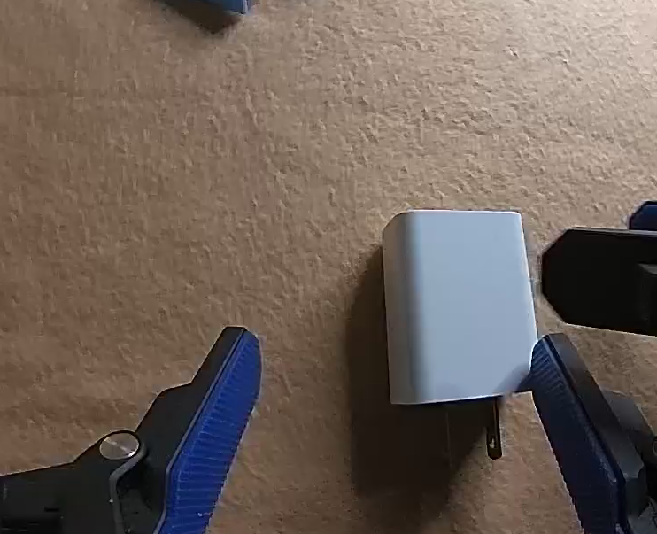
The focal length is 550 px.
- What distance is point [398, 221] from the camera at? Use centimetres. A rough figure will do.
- It's 13 cm away.
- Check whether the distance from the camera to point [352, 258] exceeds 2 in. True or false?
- True.
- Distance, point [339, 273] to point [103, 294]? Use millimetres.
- Somewhere around 65 mm.
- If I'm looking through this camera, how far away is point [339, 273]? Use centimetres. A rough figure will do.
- It's roughly 15 cm from the lens.
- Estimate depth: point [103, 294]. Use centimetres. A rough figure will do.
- The depth is 14 cm.
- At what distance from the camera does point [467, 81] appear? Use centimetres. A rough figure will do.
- 17 cm, roughly.
